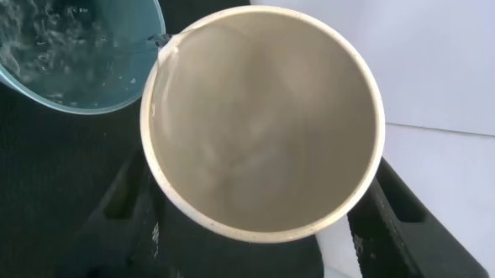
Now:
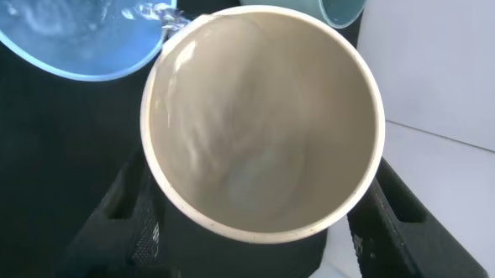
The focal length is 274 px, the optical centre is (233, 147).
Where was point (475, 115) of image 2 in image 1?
[432, 93]
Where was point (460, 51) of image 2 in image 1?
[386, 19]
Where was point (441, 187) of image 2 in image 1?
[421, 182]
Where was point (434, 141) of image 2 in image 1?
[395, 132]
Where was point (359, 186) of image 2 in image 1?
on the gripper
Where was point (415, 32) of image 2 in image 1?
[326, 8]
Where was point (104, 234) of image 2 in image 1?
on the gripper
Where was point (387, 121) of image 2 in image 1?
hidden
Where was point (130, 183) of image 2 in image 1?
on the gripper
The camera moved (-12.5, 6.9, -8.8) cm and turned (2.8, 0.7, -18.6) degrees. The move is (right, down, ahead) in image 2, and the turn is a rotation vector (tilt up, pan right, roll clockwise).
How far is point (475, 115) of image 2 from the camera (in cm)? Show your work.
In image 1: (432, 93)
Lens distortion: small
Without the rotation = (432, 93) rotated by (-2.8, -0.7, 18.6) degrees = (431, 172)
Shift in y = 172 - 115 = 57 px
Pixels from centre = 172 - 147 = 25 px
Depth = (focal length × move down - pixels from centre × move ahead) / shift = (274 × 6.9 - 25 × (-8.8)) / 57 = (1890.6 - (-220)) / 57 = 2110.6 / 57 = 37.0 cm
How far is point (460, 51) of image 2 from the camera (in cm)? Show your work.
In image 1: (386, 19)
Lens distortion: small
Without the rotation = (386, 19) rotated by (-2.8, -0.7, 18.6) degrees = (409, 89)
Shift in x = 409 - 460 = -51 px
Pixels from centre = 409 - 233 = 176 px
Depth = (focal length × move right - pixels from centre × move ahead) / shift = (274 × (-12.5) - 176 × (-8.8)) / (-51) = (-3425 - (-1548.8)) / (-51) = -1876.2 / (-51) = 36.8 cm
